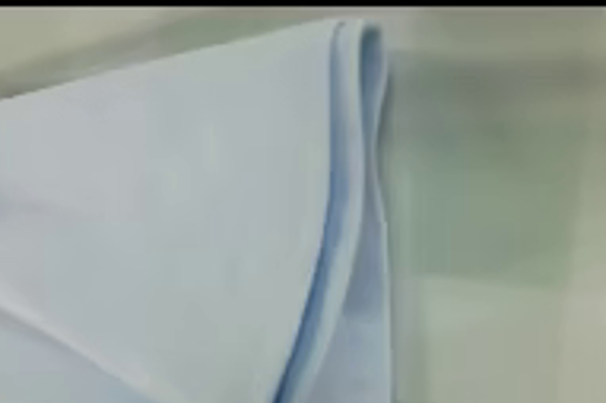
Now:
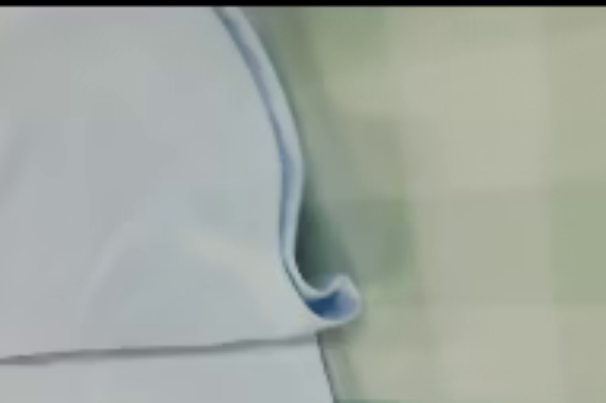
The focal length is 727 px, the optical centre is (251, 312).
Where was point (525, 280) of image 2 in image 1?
out of view
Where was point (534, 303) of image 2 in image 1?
out of view
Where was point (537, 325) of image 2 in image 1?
out of view
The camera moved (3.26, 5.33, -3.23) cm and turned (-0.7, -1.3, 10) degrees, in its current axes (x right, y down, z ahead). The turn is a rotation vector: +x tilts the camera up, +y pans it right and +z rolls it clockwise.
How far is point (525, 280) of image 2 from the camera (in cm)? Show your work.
Same point in image 1: out of view, so can't triangulate
Estimated depth ≈ 22.9 cm
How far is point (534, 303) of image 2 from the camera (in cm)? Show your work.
Same point in image 1: out of view, so can't triangulate
Estimated depth ≈ 23.1 cm
